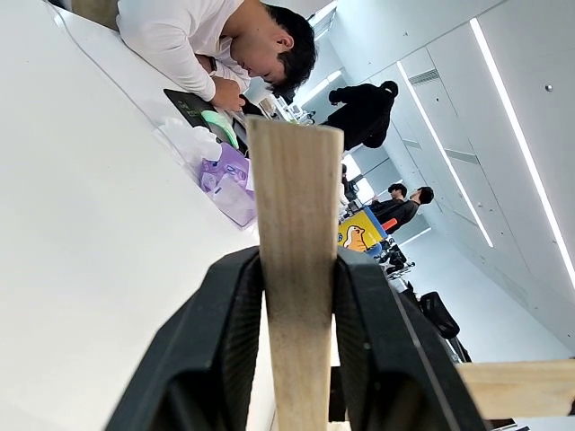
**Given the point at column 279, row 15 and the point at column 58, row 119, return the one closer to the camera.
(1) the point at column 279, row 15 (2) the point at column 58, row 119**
2

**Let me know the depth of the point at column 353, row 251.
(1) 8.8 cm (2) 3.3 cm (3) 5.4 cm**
1

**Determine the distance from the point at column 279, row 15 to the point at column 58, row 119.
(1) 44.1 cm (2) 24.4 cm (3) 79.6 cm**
3

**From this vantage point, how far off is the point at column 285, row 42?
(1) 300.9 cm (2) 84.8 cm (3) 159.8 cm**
2

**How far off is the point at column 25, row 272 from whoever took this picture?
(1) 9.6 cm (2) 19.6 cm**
2

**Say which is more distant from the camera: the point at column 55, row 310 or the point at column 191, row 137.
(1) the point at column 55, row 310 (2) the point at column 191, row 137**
2

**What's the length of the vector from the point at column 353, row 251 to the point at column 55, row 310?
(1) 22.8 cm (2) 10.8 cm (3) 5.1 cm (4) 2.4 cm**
1

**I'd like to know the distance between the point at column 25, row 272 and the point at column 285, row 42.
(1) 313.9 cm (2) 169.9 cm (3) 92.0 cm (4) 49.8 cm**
3

